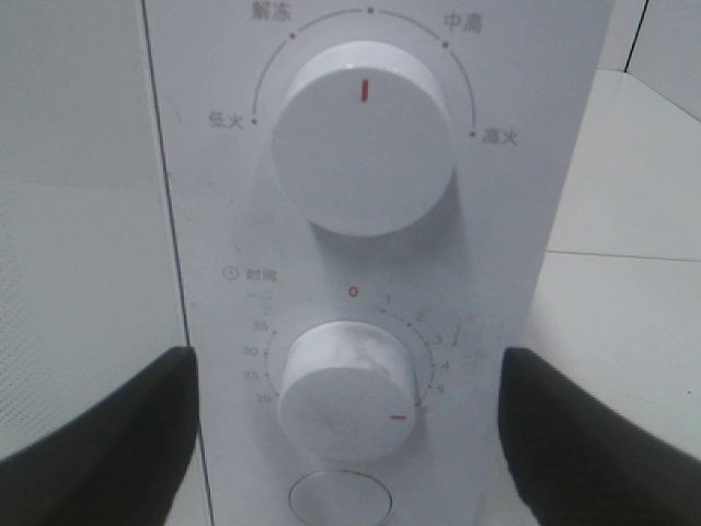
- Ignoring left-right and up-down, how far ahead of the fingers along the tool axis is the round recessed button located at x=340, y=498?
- approximately 4.3 centimetres
